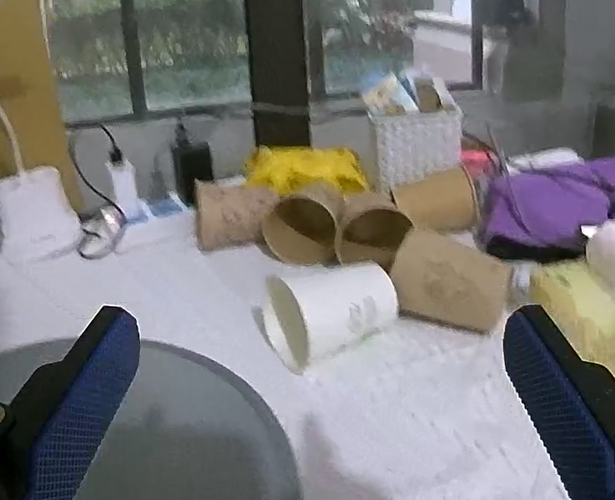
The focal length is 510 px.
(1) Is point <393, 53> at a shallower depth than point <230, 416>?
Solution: no
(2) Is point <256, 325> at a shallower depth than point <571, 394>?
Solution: no
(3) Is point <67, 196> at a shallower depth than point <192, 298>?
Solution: no
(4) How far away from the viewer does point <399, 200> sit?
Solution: 497 mm
